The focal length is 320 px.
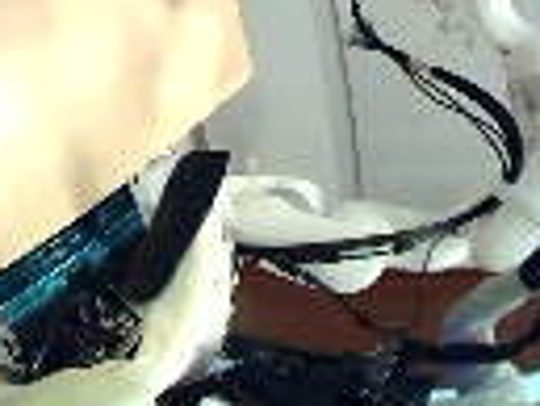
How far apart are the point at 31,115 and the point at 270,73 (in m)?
1.090

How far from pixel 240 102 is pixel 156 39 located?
97.2 centimetres

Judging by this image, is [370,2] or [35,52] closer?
[35,52]

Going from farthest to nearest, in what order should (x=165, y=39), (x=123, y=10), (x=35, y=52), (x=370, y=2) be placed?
(x=370, y=2)
(x=165, y=39)
(x=123, y=10)
(x=35, y=52)

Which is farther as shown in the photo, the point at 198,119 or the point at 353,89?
the point at 353,89

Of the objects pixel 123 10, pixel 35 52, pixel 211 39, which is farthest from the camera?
pixel 211 39

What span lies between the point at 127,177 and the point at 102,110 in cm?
12.4

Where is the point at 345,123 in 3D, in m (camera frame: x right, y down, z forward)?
(0.312, -0.304, 1.332)

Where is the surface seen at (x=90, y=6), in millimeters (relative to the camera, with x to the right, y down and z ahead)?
(-266, -254, 354)

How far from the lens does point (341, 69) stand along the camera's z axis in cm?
116.9

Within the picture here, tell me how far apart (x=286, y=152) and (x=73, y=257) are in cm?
114.8

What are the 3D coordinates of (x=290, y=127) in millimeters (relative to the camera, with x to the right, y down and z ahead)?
(94, -323, 1441)

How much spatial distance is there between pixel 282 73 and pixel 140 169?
90.4 cm

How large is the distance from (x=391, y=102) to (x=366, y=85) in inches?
4.66

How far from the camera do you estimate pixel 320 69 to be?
1196 mm

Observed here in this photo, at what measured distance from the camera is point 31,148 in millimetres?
358

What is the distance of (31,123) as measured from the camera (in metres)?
0.346

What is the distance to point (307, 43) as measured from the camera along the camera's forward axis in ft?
3.734

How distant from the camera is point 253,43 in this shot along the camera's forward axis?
121.5 cm

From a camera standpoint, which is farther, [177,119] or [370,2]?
[370,2]

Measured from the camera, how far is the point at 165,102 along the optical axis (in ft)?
1.820

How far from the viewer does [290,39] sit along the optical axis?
3.762ft

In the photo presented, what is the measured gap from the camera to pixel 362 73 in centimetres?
115.1
